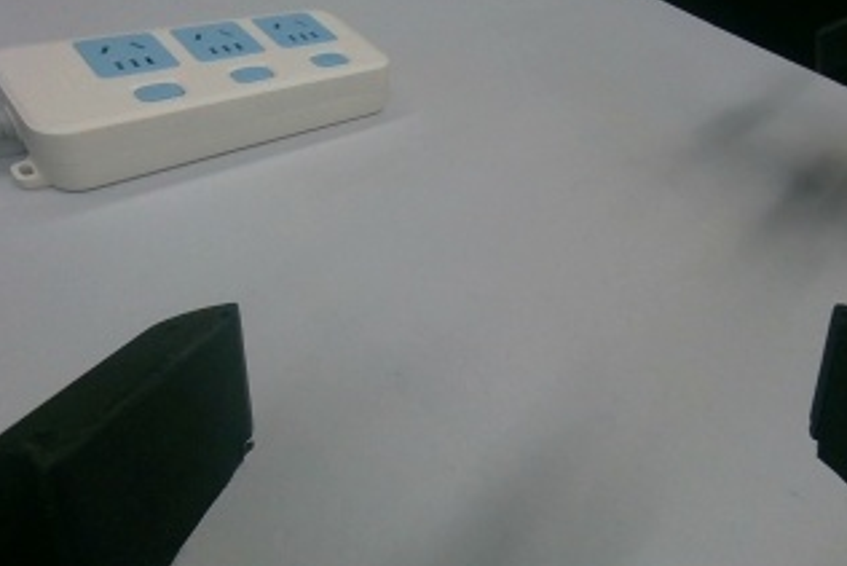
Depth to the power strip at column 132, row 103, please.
24 centimeters
